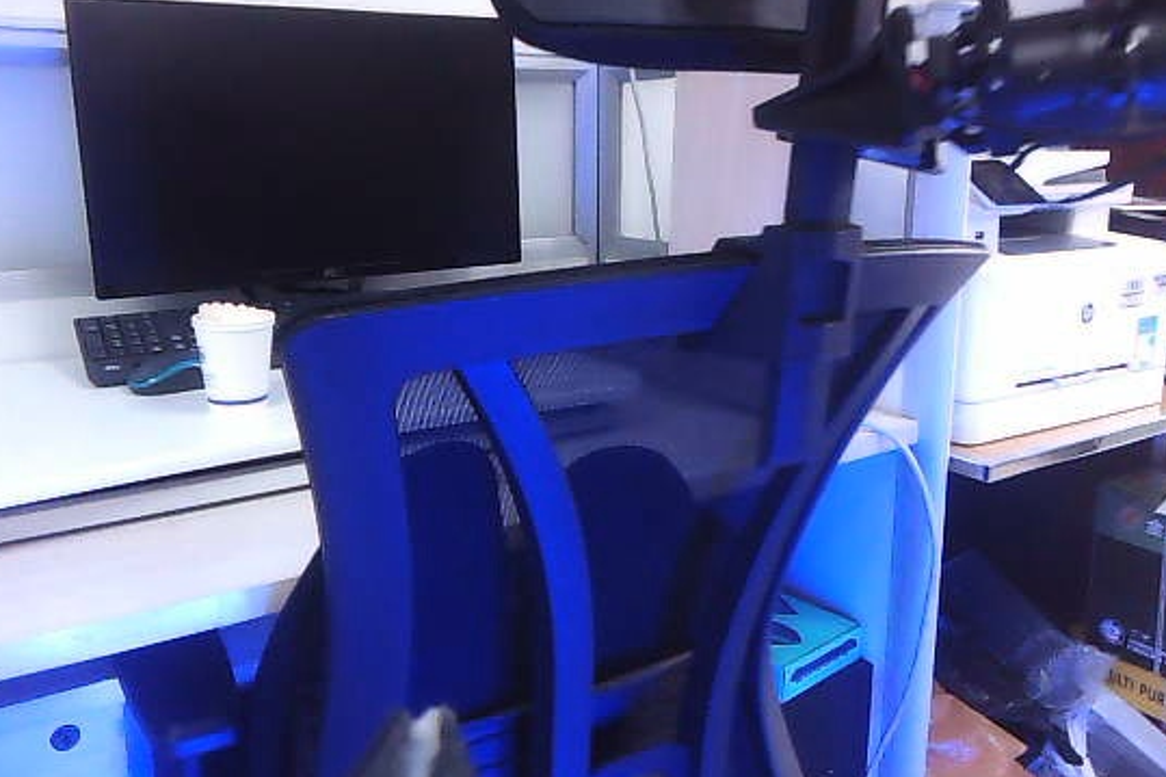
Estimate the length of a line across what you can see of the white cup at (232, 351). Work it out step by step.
True size ≈ 9.6 cm
Edge pixels: (232, 304), (232, 403)
Apparent size = 403 - 304 = 99 px
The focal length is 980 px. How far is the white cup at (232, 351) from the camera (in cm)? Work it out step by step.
Distance from the camera = focal length · true size / apparent size = 980 · 9.6 / 99 = 95.0 cm
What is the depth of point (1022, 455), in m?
1.110
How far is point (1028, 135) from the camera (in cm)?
42.8
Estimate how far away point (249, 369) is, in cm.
94.2
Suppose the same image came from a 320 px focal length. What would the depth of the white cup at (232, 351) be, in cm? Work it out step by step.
Distance from the camera = focal length · true size / apparent size = 320 · 9.6 / 99 = 31.0 cm
